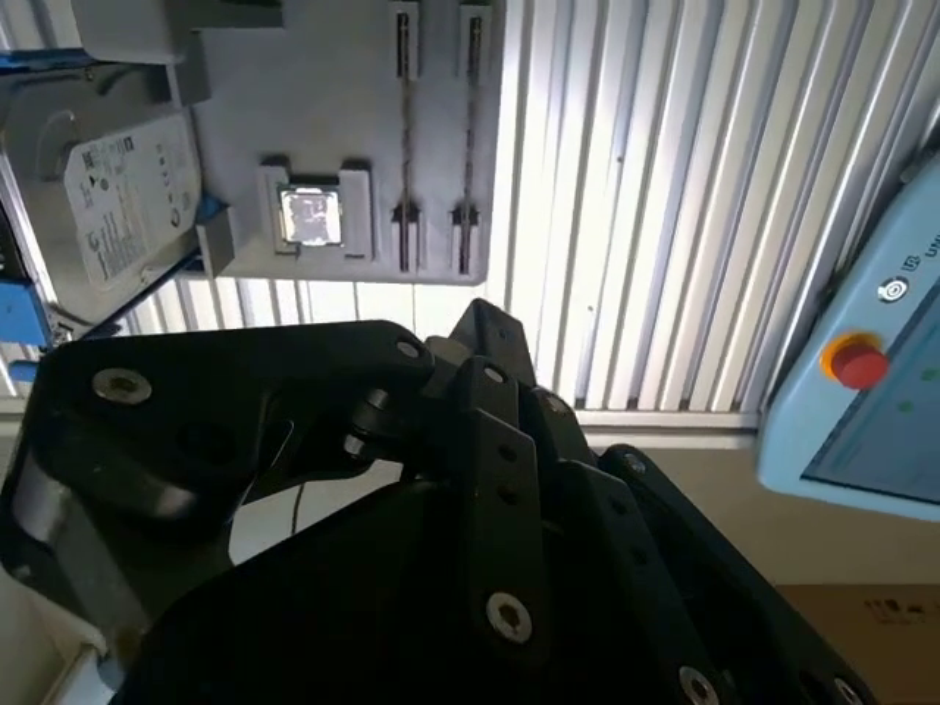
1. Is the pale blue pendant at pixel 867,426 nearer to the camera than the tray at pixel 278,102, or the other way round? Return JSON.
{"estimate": "tray"}
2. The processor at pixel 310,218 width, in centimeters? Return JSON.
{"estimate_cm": 3}
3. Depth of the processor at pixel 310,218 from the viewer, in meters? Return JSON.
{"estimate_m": 0.34}
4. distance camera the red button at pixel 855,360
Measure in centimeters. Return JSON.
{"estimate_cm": 36}
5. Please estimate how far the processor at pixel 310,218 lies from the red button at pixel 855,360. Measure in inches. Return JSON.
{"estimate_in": 14}
